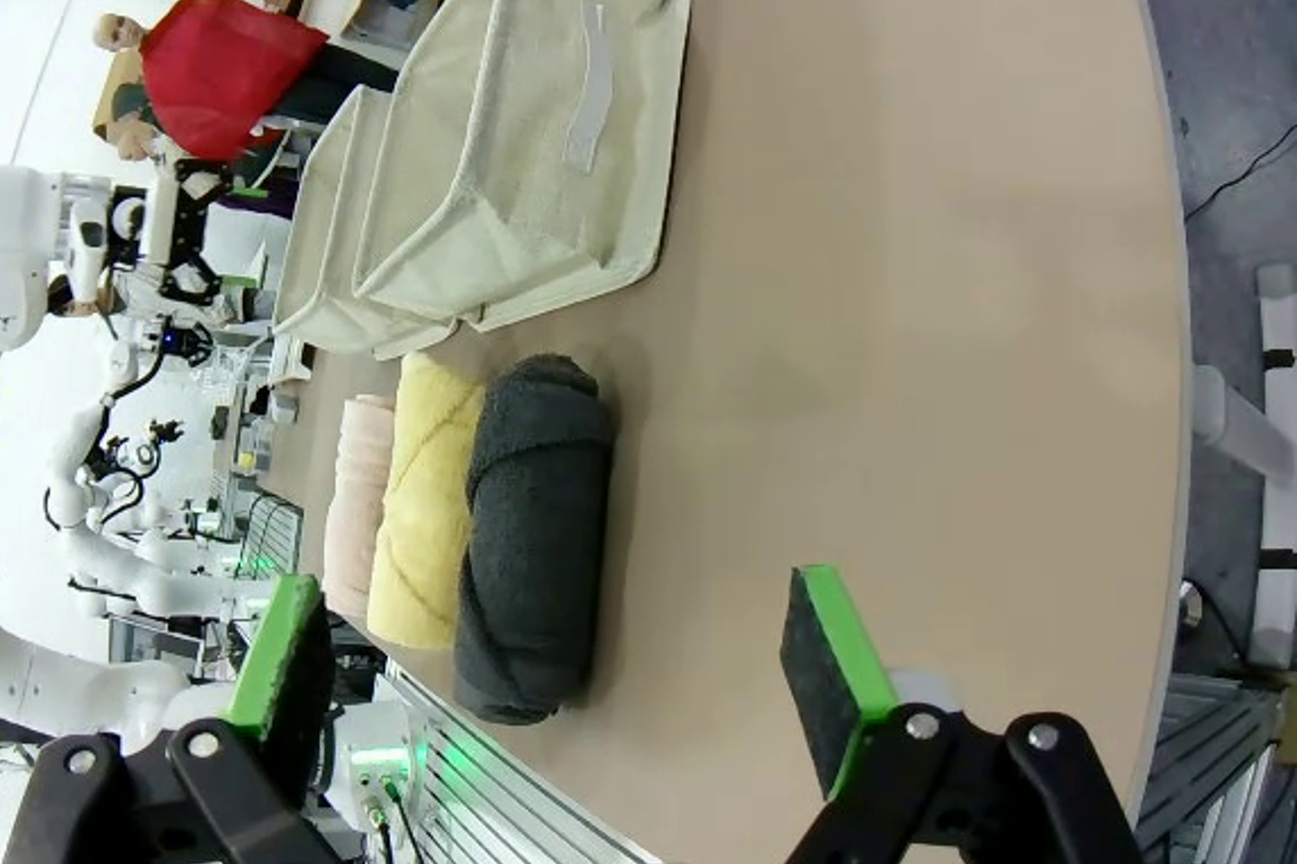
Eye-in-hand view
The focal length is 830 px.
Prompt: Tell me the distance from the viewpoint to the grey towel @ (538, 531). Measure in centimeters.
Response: 45

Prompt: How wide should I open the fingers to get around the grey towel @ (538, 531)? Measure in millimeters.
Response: 77

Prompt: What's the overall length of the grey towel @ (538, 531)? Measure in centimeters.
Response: 22

